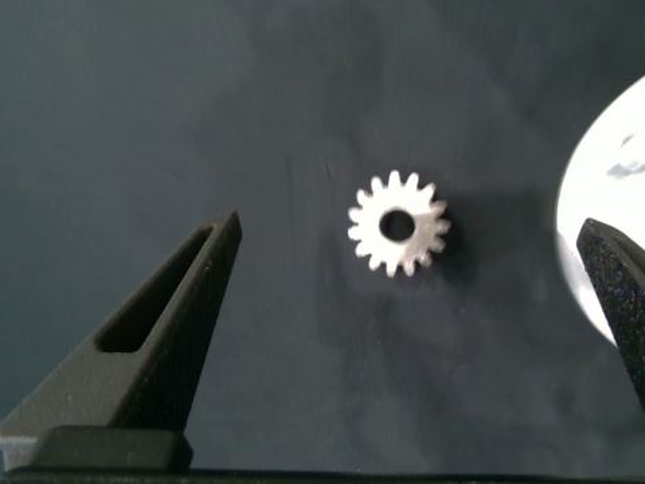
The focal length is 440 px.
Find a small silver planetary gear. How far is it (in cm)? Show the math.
Location: (398, 199)
Endpoints: (353, 221), (449, 227)
Apparent size = √((449 − 353)² + (227 − 221)²) = 96 px
Physical size ≈ 4.0 cm
Depth = focal length × physical size ÷ apparent size = 440 × 4.0 ÷ 96 = 18.3 cm
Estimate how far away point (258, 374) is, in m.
0.219
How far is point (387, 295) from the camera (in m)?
0.206
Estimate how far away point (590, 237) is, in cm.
11.6
